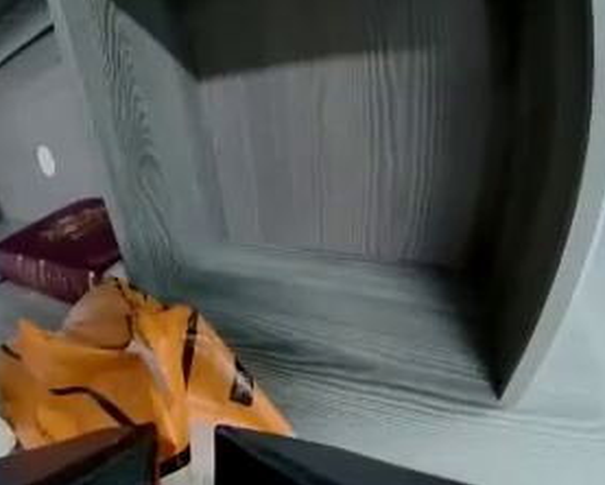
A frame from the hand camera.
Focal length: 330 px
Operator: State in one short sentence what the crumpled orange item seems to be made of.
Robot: The crumpled orange item seems to be made of thin plastic.
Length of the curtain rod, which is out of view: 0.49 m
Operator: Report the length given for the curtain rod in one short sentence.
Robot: The curtain rod is given as 0.49 m long.
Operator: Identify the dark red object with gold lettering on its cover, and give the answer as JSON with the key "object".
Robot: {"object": "book"}
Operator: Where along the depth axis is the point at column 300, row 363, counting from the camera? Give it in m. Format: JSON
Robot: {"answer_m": 0.197}
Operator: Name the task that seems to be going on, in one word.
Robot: Tidying
